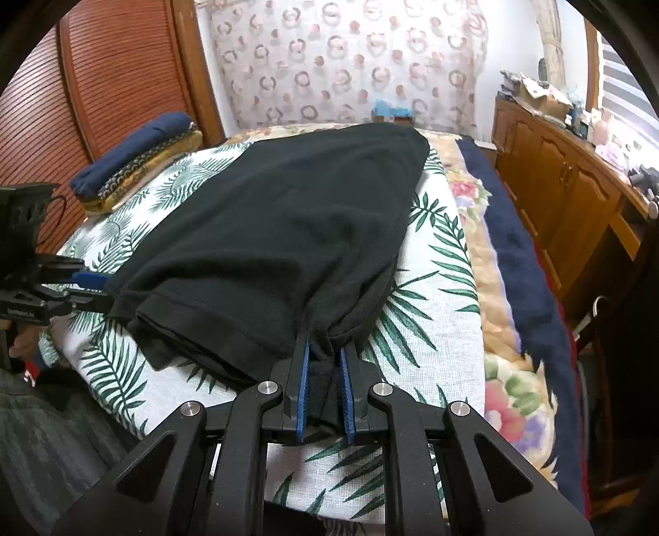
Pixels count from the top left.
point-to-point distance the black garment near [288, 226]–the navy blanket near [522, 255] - 61.9 cm.
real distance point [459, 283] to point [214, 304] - 16.1 cm.
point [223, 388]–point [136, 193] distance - 46.9 cm.
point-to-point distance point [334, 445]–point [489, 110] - 236.5 cm.
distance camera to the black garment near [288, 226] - 17.5 cm.
